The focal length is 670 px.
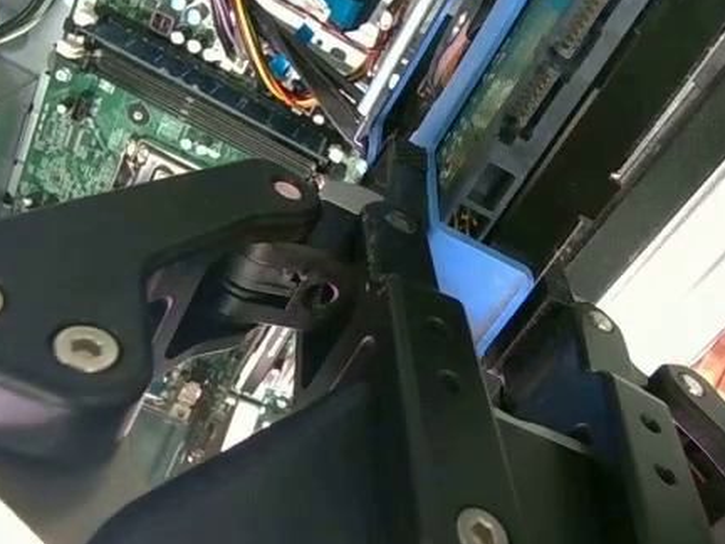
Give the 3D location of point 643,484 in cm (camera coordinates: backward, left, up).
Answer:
(-8.2, -3.5, -2.7)

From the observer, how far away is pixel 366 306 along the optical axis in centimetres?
10.1

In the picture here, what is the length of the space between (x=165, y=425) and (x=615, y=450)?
15.60 inches

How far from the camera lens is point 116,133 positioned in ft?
1.277

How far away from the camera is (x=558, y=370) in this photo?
0.120m

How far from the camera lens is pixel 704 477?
107 mm

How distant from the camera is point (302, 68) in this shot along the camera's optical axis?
11.97 inches

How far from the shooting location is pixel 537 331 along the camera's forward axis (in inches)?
5.18

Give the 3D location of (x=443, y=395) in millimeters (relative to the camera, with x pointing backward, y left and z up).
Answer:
(-81, -10, -15)

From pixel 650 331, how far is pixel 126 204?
427 mm

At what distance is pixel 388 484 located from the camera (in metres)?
0.073

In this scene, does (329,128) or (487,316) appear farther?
(329,128)

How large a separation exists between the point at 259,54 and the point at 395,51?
110 mm

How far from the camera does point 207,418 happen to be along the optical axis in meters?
0.457

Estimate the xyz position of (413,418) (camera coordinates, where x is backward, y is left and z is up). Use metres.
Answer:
(-0.076, -0.006, -0.017)

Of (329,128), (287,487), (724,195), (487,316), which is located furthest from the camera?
(724,195)

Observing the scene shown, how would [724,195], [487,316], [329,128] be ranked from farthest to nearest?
[724,195], [329,128], [487,316]

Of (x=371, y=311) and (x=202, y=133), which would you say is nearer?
(x=371, y=311)

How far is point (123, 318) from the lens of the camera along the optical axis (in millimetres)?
77

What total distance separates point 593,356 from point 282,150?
0.285m

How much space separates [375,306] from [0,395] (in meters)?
0.049

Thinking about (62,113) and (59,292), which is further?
(62,113)

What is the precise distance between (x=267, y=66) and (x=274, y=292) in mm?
230
